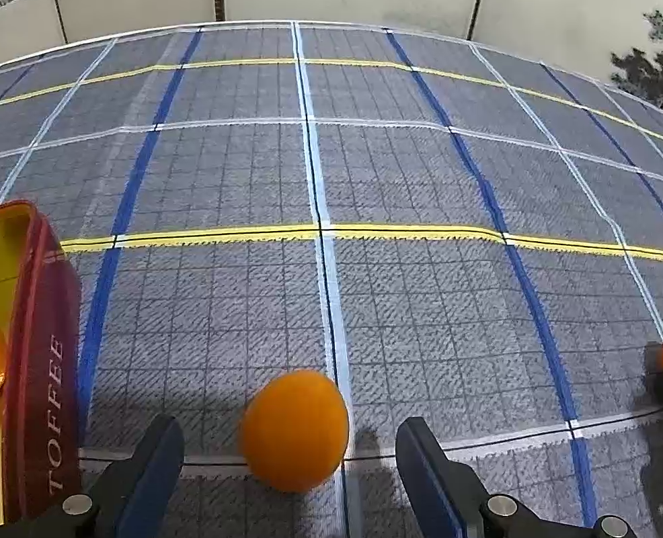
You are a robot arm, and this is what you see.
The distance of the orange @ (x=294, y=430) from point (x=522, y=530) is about 7.0 centimetres.
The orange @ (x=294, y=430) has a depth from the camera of 11.3 centimetres.
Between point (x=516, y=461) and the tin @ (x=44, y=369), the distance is 18.0 centimetres.
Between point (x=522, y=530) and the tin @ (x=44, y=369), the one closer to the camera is point (x=522, y=530).
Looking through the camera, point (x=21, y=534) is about 5.1 centimetres away.
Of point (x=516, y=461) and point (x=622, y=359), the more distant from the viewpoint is point (x=622, y=359).
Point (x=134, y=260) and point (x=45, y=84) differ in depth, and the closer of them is point (x=134, y=260).
